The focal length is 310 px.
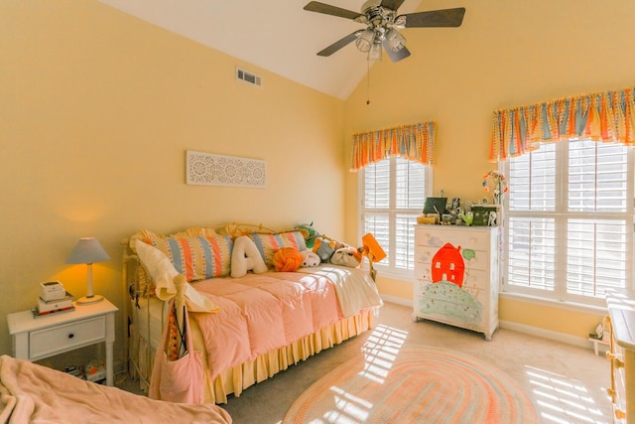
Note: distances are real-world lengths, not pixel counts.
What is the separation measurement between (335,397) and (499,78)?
3434 mm

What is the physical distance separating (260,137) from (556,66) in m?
3.06

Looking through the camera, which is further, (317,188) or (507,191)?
(317,188)

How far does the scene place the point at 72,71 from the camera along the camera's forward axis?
2.27 metres

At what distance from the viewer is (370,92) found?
4.33m

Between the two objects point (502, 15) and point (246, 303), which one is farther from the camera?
point (502, 15)

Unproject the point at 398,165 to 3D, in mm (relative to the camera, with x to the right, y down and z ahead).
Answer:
(1083, -625, 4105)

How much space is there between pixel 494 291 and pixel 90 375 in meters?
3.54

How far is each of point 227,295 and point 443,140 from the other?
2.98m

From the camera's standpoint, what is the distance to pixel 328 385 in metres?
2.21

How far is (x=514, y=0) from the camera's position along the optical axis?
3135 millimetres

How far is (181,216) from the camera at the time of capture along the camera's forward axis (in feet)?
9.51

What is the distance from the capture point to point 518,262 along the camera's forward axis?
322 cm

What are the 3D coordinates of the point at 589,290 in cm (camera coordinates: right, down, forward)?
(253, 73, 285)

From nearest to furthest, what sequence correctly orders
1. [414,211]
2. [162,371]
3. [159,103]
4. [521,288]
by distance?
[162,371], [159,103], [521,288], [414,211]

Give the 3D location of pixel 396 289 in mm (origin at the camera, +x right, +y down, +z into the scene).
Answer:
(1057, 1037, 4109)

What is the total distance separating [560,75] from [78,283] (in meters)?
4.56

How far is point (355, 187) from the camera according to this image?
4.57m

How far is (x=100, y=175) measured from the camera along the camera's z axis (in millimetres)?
2412

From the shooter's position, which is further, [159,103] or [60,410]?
[159,103]

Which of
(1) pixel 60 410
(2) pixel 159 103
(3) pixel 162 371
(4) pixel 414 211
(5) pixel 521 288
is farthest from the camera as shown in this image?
(4) pixel 414 211

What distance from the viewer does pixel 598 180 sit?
2783mm

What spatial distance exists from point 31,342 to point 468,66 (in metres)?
4.44
